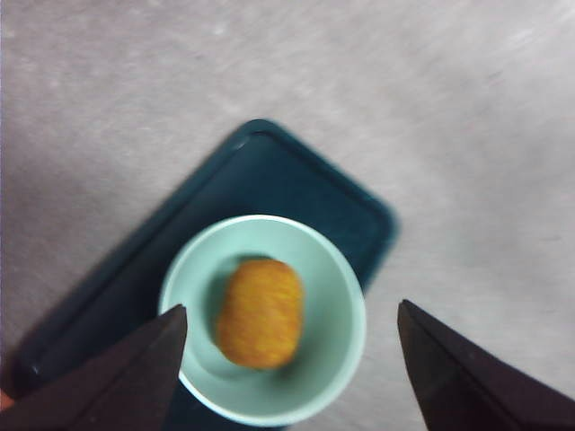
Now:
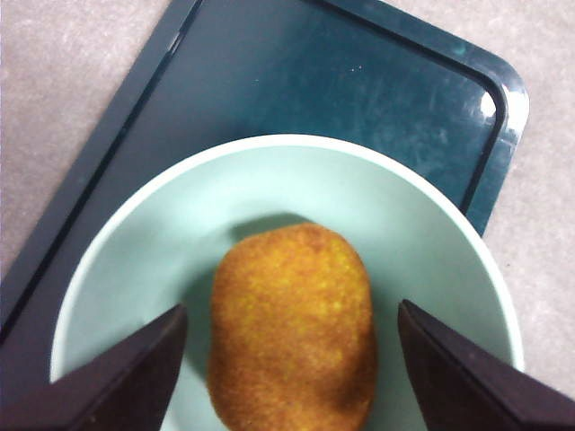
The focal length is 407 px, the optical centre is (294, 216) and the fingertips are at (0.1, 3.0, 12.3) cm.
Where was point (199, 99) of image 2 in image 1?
[232, 192]
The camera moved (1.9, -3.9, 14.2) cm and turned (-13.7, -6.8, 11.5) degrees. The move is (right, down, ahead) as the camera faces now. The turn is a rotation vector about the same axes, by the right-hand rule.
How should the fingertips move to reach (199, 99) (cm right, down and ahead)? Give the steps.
Match in image 1: (232, 192)
Lens distortion: small
With the camera's turn undone = (232, 192) rotated by (13.7, 6.8, -11.5) degrees = (266, 101)
Shift in x = 266 − 199 = 67 px
Pixels from centre = 266 − 294 = -28 px
Depth = (focal length × move right − pixels from centre × move ahead) / shift = (407 × 1.9 − (-28) × 14.2) / 67 = (773.3 − (-397.6)) / 67 = 1170.9 / 67 = 17.5 cm
Right of the camera = (x − centre x) × depth / focal length = (199 − 294) × 17.5 / 407 = -4.1 cm
Down from the camera = (y − centre y) × depth / focal length = (99 − 216) × 17.5 / 407 = -5.0 cm
From the fingertips = (right, down, depth) − fingertips = (-4.1, -5.0, 17.5) − (0.1, 3.0, 12.3) = (-4.2, -8.0, 5.2) cm
Would the fingertips close on that exact spot? no
